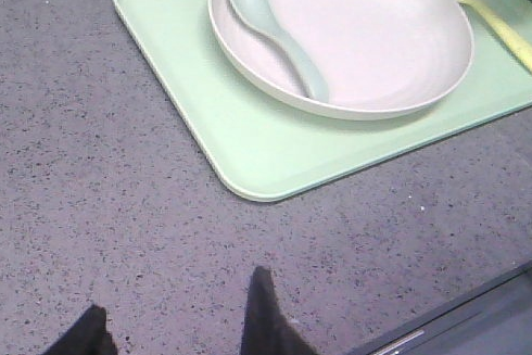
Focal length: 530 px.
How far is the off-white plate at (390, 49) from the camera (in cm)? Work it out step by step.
Actual span: about 20.4 cm
Edges: (226, 54), (472, 54)
Span in the image = 472 - 226 = 246 px
Depth = focal length * actual span / span in the image = 530 * 20.4 / 246 = 44.0 cm
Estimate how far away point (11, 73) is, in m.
0.427
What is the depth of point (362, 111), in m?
0.398
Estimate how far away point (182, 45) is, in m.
0.458
